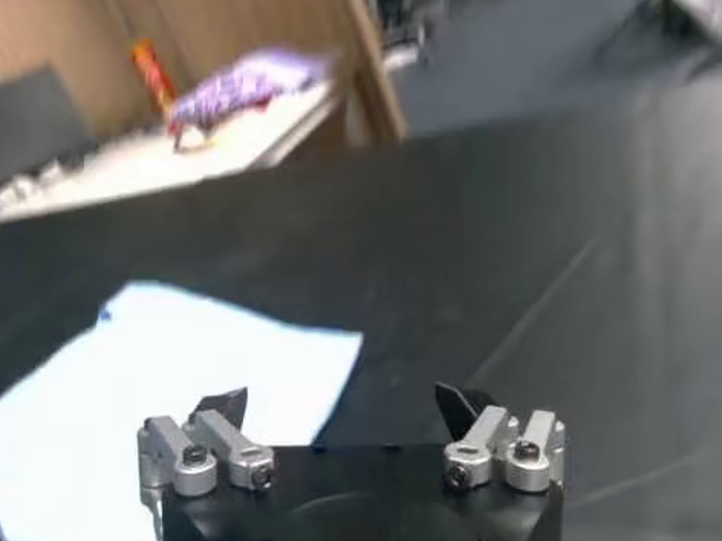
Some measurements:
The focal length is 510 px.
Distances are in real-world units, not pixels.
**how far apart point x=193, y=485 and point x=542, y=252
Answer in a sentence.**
From point x=193, y=485 to point x=542, y=252 it is 294 mm.

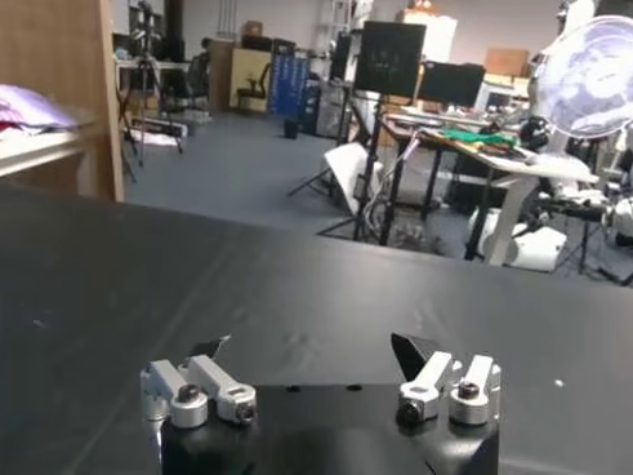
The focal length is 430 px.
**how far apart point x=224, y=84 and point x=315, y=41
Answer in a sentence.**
From point x=224, y=84 to point x=315, y=41 it is 1565 mm.

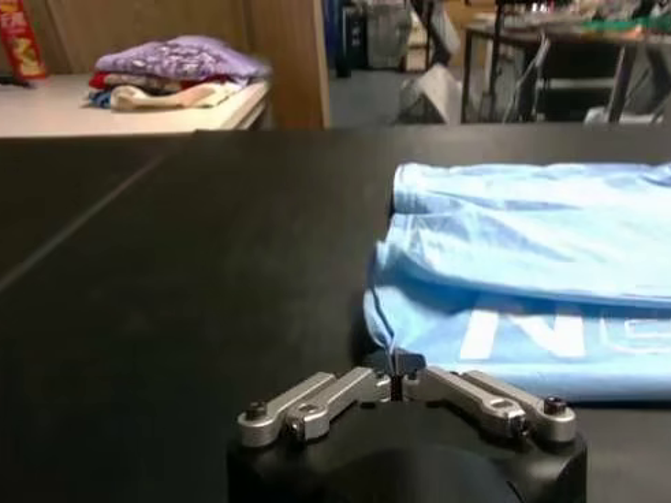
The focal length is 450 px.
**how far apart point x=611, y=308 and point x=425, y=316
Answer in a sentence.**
From point x=611, y=308 to point x=425, y=316 it is 104 mm.

